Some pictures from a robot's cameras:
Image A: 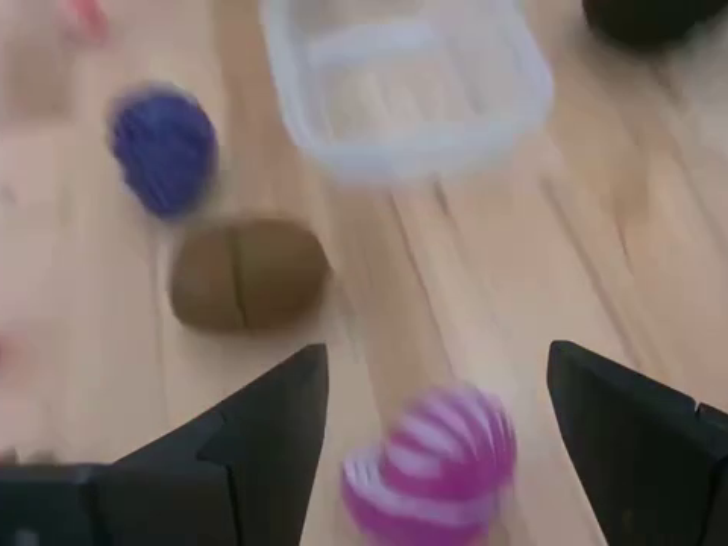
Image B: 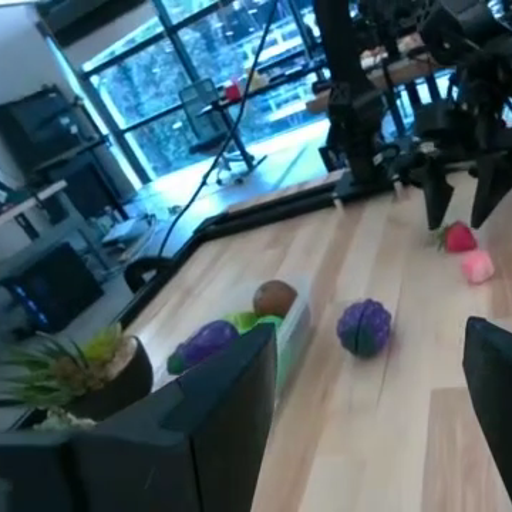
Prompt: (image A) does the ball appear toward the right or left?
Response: left

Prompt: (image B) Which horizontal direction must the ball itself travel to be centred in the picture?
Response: left

